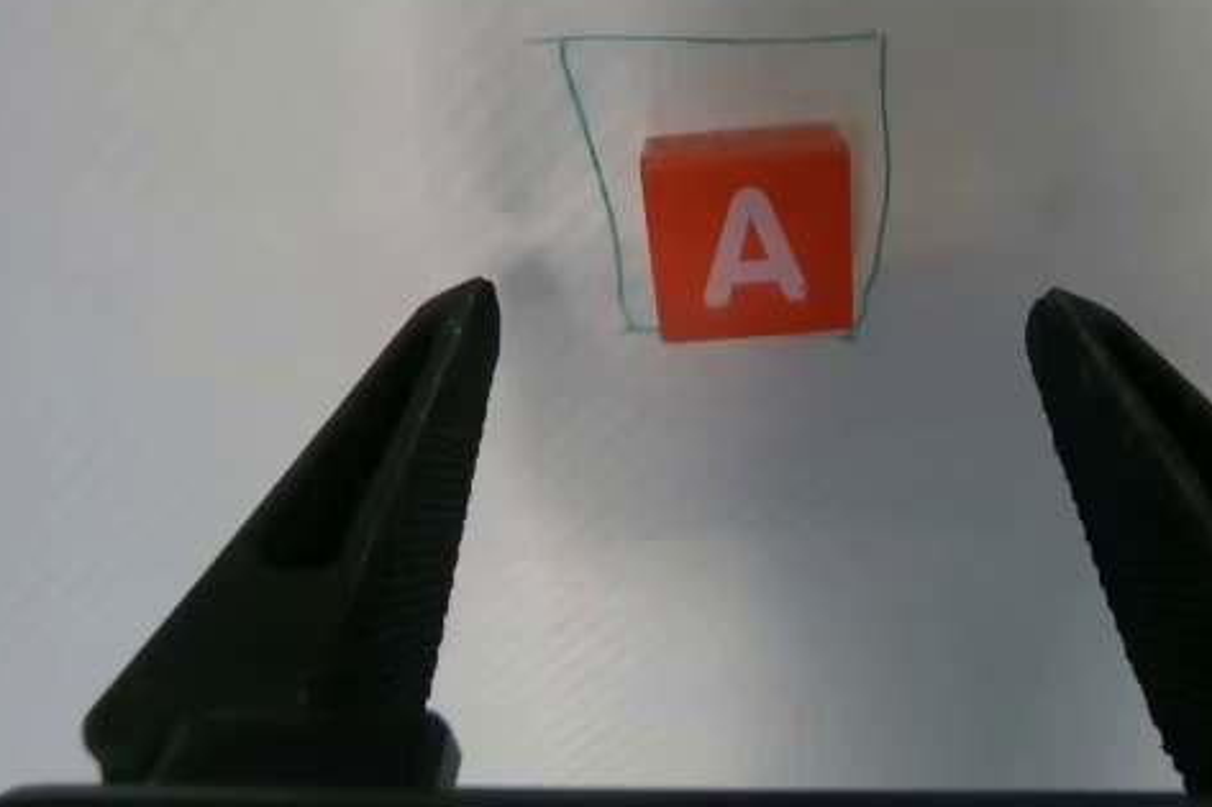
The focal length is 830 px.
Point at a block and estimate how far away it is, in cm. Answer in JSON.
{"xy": [749, 183], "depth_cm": 11.6}
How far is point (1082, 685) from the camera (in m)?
0.177
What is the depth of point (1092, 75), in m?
0.124
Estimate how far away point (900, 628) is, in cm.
17.1
